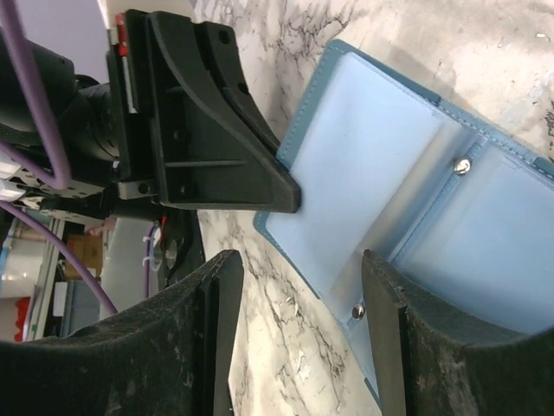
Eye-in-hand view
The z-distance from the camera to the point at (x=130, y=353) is 63 mm.
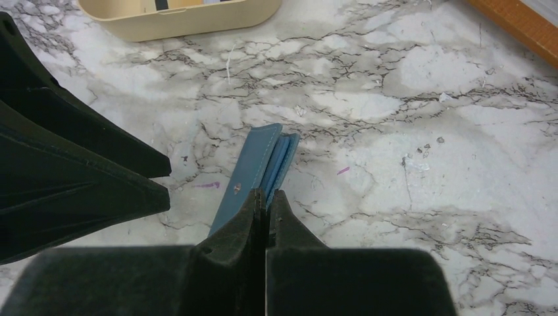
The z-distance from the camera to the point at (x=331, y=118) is 252 mm.
